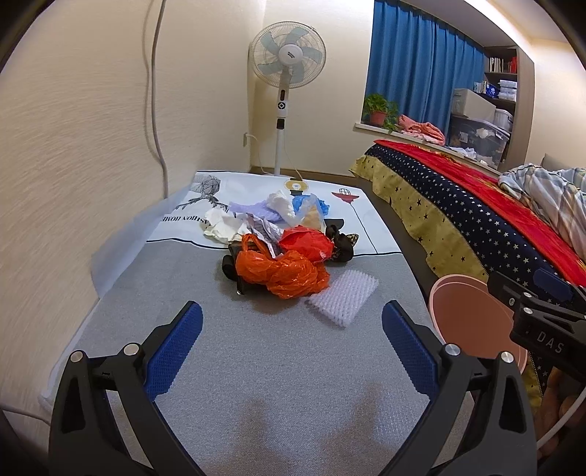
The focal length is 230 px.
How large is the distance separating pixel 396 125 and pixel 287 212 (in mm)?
1880

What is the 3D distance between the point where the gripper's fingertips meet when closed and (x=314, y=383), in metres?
0.12

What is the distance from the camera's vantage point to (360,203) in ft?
1.83

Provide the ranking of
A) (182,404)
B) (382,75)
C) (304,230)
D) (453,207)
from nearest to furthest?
1. (182,404)
2. (304,230)
3. (453,207)
4. (382,75)

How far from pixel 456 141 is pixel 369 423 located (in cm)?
277.2

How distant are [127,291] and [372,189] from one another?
99.2 centimetres

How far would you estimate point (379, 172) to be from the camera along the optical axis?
3.126 feet

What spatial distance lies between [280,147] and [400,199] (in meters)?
0.87

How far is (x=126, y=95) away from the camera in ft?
0.71

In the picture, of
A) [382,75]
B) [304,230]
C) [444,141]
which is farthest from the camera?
[382,75]

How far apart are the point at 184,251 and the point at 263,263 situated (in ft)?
0.56

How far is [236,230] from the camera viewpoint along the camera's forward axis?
16.10 inches

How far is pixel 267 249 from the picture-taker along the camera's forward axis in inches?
11.81

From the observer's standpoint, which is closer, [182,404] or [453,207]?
[182,404]

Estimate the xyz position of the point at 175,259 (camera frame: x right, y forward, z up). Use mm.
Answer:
(-185, 319, -31)

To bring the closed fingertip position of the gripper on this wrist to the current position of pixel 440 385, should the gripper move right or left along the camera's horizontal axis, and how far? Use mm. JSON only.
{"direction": "right", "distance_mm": 47}

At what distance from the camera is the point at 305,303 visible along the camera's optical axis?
28.1cm

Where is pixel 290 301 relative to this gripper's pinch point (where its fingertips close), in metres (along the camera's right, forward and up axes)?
(-0.003, 0.151, -0.045)

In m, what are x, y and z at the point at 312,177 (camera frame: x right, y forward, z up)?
(0.148, 1.686, 0.472)

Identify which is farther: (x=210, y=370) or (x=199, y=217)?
(x=199, y=217)

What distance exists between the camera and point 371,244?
0.41 metres

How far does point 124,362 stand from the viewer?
53 mm

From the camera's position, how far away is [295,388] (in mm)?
184

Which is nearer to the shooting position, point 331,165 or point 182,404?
point 182,404

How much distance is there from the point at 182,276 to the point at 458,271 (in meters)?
0.60

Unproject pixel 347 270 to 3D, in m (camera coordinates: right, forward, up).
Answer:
(0.081, 0.327, -0.046)

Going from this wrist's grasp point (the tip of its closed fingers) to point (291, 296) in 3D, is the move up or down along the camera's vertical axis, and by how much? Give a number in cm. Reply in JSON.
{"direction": "down", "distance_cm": 2.9}
